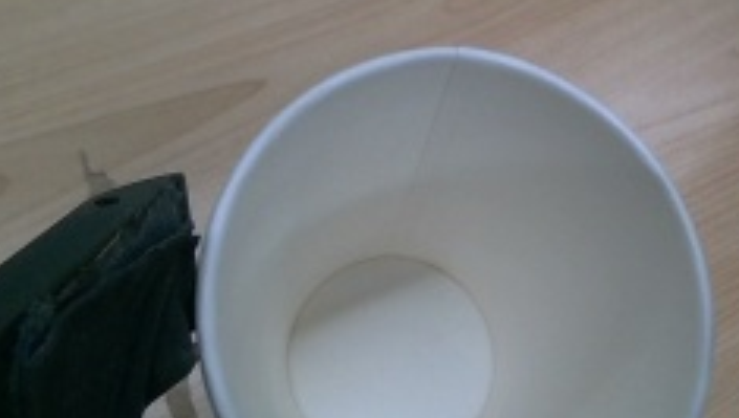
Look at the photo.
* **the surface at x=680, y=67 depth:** 22 centimeters
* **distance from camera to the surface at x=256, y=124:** 20 centimeters
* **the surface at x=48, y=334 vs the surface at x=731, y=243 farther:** The surface at x=731, y=243
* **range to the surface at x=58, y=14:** 20 centimeters
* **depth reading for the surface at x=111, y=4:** 21 centimeters
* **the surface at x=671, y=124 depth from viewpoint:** 21 centimeters
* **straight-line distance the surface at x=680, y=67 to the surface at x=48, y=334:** 21 centimeters
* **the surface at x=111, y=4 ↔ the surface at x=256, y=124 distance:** 6 centimeters
